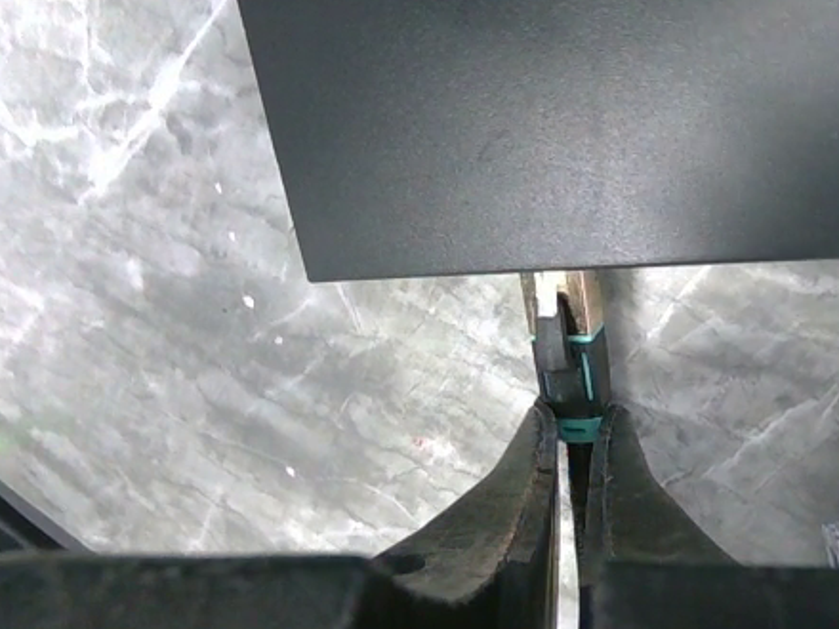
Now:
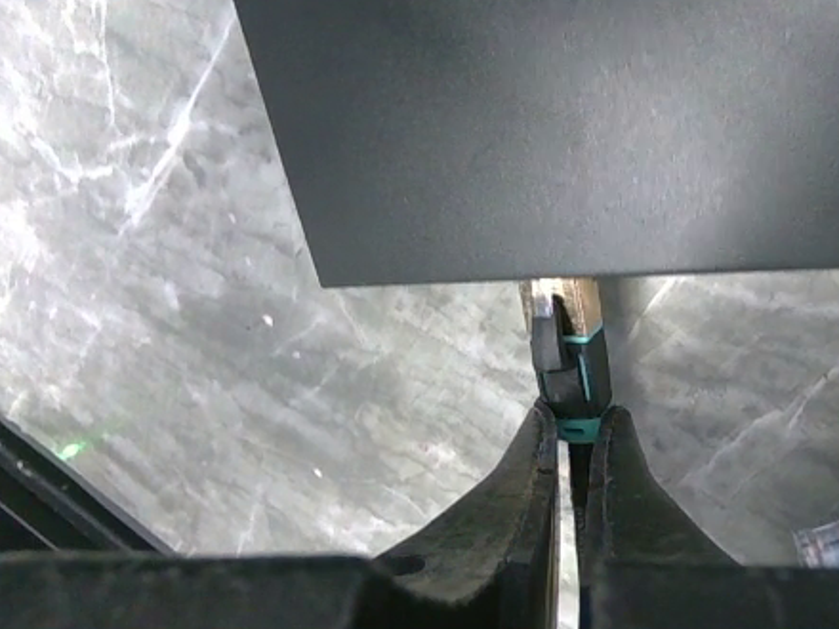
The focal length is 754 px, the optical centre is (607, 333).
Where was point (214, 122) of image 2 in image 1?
[208, 83]
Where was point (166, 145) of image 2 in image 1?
[147, 106]
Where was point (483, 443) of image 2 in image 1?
[486, 436]
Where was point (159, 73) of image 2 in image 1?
[147, 26]
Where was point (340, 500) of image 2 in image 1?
[313, 501]
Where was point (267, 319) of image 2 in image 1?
[248, 300]
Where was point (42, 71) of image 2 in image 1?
[4, 18]
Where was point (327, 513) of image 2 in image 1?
[296, 516]
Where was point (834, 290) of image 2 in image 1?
out of view
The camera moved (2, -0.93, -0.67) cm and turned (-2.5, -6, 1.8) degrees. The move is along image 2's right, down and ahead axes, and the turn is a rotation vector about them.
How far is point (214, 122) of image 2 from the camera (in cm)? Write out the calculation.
Same point in image 1: (208, 83)
Lens distortion: small
Corrected for the turn = (208, 83) rotated by (2.5, 6, -1.8) degrees = (291, 70)
Disparity in x = 291 - 214 = 77 px
Pixels from centre = 291 - 607 = -316 px
Depth = (focal length * move right - pixels from centre * move ahead) / disparity = (754 * 2 - (-316) * (-0.67)) / 77 = (1508 - 211.72) / 77 = 1296.28 / 77 = 16.8 cm
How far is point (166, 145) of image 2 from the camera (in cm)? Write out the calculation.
Same point in image 1: (147, 106)
Lens distortion: small
Corrected for the turn = (147, 106) rotated by (2.5, 6, -1.8) degrees = (237, 96)
Disparity in x = 237 - 166 = 71 px
Pixels from centre = 237 - 607 = -370 px
Depth = (focal length * move right - pixels from centre * move ahead) / disparity = (754 * 2 - (-370) * (-0.67)) / 71 = (1508 - 247.9) / 71 = 1260.1 / 71 = 17.7 cm
